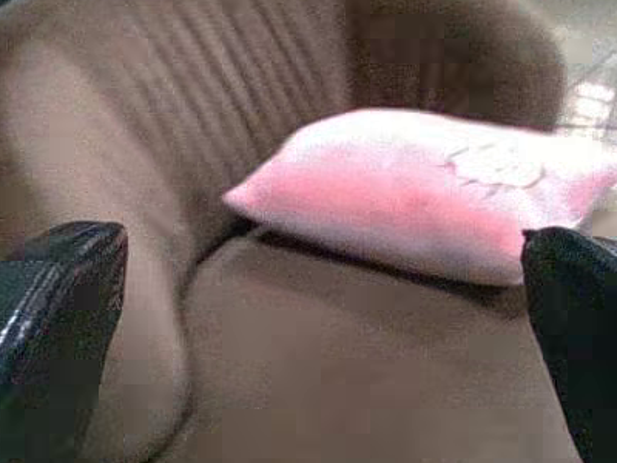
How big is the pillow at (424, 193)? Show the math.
True size ≈ 35.4 cm
Endpoints: (260, 165), (581, 220)
Apparent size = √((581 - 260)² + (220 - 165)²) = 326 px
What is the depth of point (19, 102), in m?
0.59
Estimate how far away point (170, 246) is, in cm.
71.9
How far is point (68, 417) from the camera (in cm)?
7.9
